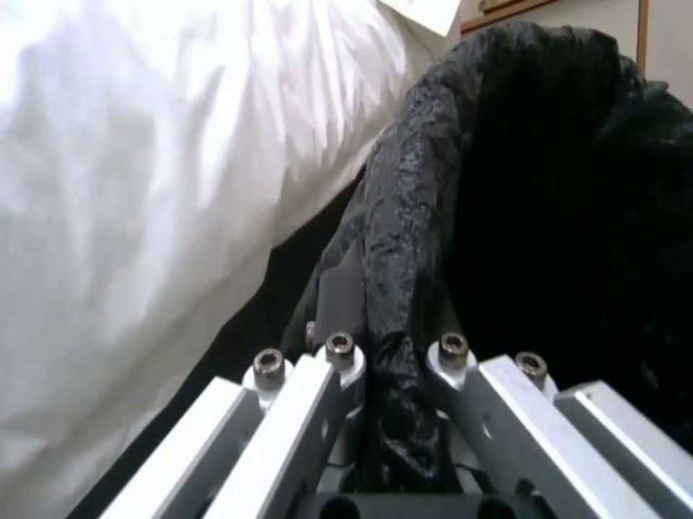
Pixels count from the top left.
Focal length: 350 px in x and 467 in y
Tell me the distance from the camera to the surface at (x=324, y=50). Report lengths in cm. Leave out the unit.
45.3
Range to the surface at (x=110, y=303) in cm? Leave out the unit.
21.7
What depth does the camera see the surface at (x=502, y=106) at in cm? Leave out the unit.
15.4
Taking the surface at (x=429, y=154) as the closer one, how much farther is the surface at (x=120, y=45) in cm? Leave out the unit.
12.0
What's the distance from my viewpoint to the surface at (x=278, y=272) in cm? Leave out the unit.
42.4
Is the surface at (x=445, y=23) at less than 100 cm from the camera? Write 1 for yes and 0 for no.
1
